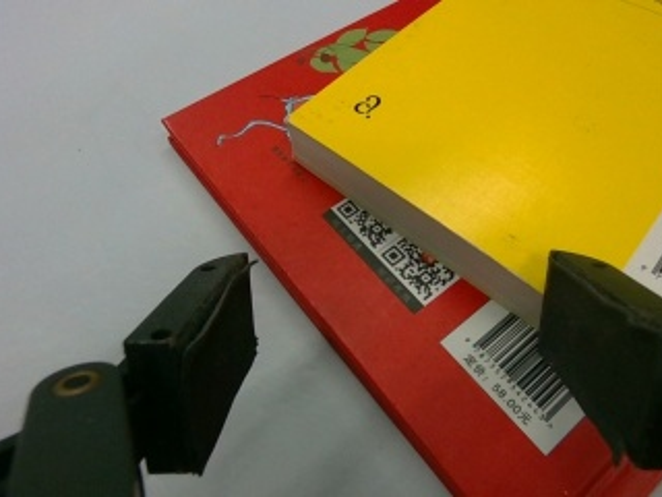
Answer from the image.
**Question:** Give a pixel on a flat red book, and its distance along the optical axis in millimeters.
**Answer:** (340, 280), 124 millimetres

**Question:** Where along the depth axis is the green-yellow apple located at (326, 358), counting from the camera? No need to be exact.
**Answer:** No green-yellow apple in this image

